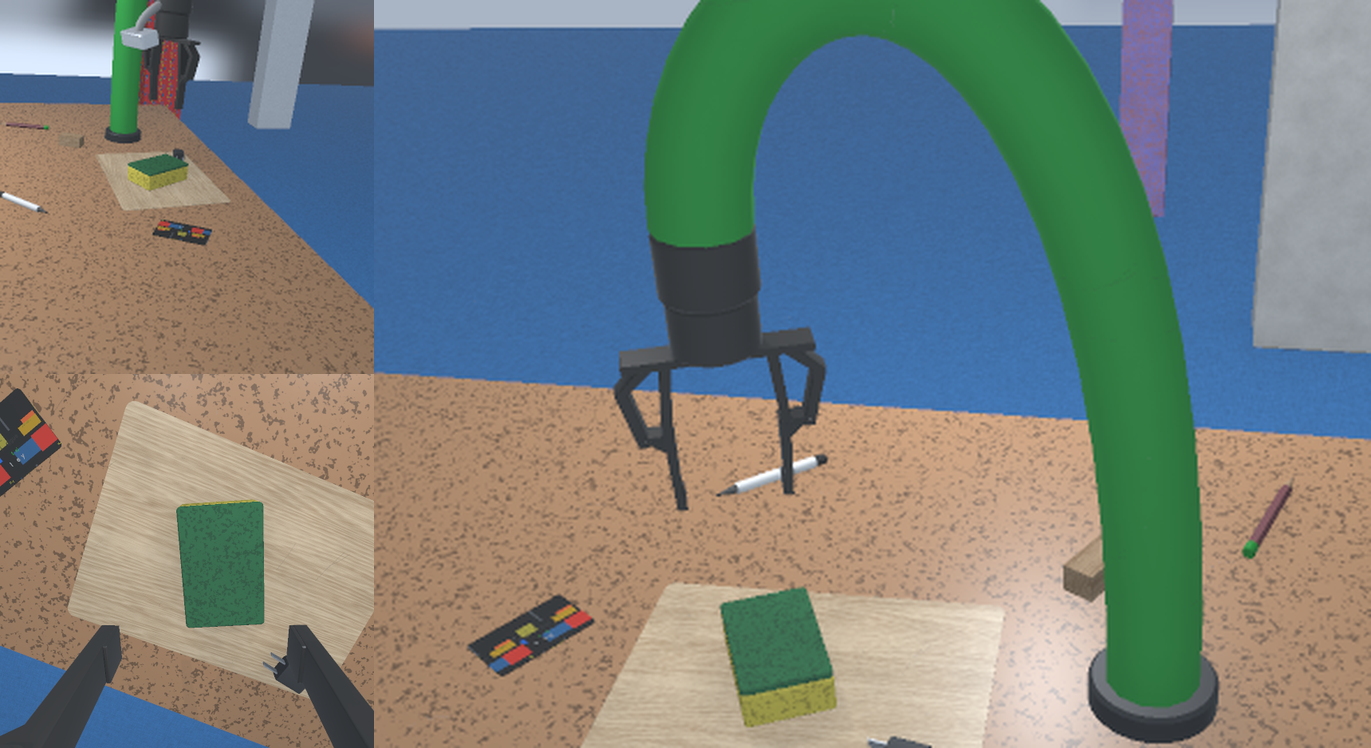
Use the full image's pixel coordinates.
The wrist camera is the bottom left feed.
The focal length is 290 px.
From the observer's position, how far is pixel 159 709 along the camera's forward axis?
110.7cm

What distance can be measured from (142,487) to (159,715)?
1.088m

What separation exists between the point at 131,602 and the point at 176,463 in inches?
5.36

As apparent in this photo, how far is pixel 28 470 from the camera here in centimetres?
25.6

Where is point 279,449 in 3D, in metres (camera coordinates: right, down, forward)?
(0.078, -0.094, 0.237)

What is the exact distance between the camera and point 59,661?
0.306 m

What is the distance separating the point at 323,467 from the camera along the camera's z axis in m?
0.239

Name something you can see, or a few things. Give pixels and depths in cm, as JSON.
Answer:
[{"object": "card", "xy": [4, 446], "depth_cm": 25.2}, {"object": "plug", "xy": [285, 674], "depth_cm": 27.2}, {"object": "sponge", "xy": [222, 562], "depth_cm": 22.9}]

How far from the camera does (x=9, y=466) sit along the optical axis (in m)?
0.256

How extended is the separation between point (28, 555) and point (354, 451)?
305mm

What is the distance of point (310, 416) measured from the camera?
0.752 ft

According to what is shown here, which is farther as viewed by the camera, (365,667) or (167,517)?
(365,667)

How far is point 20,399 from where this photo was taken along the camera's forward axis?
24.1cm

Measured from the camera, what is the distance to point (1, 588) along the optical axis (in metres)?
0.288

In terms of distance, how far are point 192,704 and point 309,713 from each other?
4.96 inches

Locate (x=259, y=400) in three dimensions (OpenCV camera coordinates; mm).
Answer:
(59, -130, 229)
